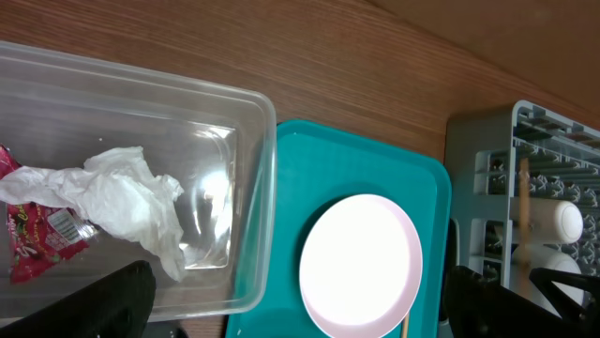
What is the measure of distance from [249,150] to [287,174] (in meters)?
0.055

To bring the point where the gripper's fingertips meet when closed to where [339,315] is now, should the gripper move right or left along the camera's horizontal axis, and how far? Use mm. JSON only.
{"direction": "right", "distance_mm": 50}

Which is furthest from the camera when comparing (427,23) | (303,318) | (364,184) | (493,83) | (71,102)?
(493,83)

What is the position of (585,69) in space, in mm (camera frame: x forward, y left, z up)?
(521, -490, 173)

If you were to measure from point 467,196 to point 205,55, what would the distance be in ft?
1.315

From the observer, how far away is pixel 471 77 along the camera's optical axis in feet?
1.719

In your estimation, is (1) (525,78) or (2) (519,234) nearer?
(2) (519,234)

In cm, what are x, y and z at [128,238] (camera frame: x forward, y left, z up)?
(27.2, 15.5, -6.2)

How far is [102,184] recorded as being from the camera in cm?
25.4

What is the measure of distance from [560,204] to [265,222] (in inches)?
16.18

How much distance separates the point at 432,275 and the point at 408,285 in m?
0.051

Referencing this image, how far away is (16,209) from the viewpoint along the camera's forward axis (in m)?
0.237

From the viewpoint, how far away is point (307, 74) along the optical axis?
1.316ft

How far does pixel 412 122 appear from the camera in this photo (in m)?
0.465

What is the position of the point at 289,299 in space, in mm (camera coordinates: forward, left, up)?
(368, 15, -157)

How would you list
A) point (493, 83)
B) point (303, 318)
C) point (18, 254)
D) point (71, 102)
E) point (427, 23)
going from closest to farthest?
point (18, 254) < point (71, 102) < point (303, 318) < point (427, 23) < point (493, 83)

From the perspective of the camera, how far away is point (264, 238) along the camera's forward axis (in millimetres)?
257

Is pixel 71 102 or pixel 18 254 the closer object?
pixel 18 254

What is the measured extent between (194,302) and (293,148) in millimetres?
207

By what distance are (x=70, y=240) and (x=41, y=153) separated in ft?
0.289

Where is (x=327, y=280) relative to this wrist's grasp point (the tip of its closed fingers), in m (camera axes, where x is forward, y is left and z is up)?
(0.292, -0.034, -0.106)

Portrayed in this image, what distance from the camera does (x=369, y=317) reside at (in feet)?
1.337

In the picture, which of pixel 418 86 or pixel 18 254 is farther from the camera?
pixel 418 86

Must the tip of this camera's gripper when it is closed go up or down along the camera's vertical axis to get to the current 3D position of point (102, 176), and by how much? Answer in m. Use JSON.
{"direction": "up", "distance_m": 0.028}

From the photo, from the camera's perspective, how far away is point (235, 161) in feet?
1.165

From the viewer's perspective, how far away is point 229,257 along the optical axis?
344 mm

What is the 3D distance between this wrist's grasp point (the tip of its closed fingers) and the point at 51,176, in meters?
0.256
